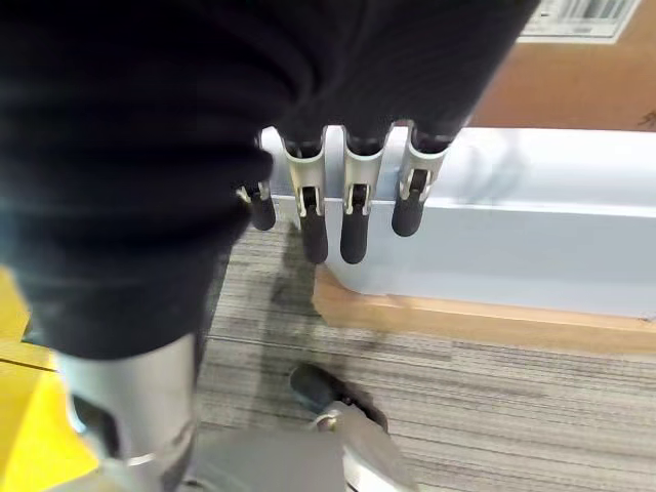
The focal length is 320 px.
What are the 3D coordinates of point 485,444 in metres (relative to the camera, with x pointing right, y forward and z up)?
(0.280, 0.529, -0.295)

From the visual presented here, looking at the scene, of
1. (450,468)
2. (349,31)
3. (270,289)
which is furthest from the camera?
(270,289)

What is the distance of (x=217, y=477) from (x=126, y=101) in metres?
0.145

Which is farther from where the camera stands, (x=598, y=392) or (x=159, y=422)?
(x=598, y=392)

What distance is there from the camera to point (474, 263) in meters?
0.251

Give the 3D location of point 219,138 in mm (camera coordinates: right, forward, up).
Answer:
(-17, 57, 22)

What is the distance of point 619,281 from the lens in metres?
0.240

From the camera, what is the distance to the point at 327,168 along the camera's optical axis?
0.152 metres

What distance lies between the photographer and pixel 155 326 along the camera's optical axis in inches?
2.41

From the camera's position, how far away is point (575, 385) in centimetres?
54.1

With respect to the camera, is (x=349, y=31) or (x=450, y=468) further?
(x=450, y=468)

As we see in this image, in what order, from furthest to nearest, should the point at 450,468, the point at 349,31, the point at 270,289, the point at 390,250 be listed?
the point at 270,289 > the point at 450,468 > the point at 390,250 > the point at 349,31

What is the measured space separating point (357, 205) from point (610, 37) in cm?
15.3

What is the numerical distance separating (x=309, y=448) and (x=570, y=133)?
19.9 cm

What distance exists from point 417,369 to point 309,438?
0.424 metres

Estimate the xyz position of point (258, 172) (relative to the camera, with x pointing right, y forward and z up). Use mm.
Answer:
(-12, 72, 20)

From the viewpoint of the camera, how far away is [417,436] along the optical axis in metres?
0.543

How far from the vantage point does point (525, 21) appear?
0.063 m

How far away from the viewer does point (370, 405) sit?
57.0 cm

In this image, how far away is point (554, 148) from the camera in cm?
11.9

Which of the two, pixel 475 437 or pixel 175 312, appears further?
pixel 475 437

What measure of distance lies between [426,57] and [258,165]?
40mm

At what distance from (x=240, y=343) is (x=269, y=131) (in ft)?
1.823
